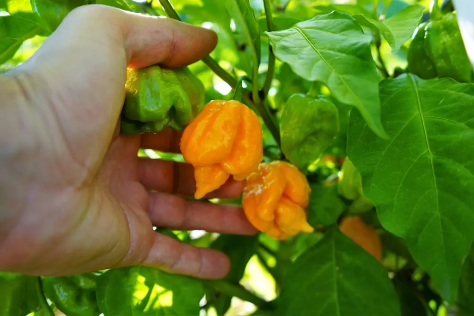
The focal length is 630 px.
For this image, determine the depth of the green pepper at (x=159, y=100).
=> Roughly 11.6in.
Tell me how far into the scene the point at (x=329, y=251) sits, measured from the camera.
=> Roughly 14.3in.
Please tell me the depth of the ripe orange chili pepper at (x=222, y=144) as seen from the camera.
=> Roughly 12.1in.
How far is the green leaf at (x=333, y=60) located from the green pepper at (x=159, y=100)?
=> Roughly 3.3in.
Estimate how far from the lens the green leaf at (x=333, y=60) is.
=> Roughly 10.3in.
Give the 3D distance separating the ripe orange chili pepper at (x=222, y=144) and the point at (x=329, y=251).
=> Roughly 4.0in.
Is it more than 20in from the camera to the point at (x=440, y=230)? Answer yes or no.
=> No.
